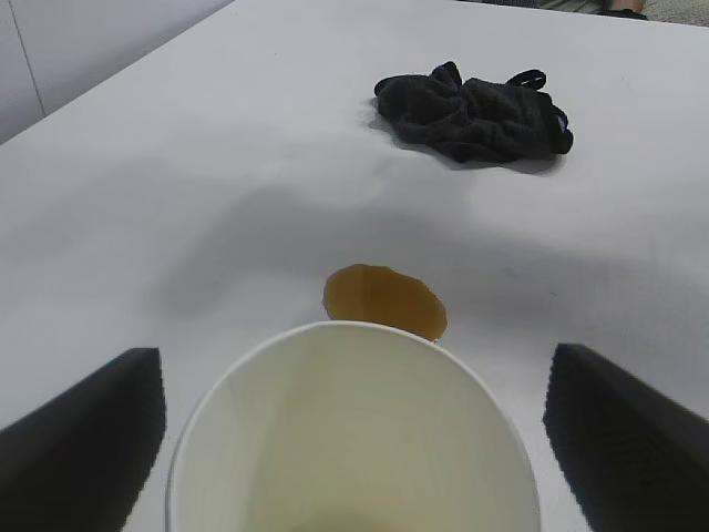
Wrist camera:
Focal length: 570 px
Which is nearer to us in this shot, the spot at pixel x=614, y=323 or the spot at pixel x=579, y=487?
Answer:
The spot at pixel x=579, y=487.
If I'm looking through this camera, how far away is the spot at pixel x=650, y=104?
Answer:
42.7 cm.
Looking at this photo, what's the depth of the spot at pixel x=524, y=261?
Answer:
29.1 cm.
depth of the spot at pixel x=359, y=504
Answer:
17.9 cm.
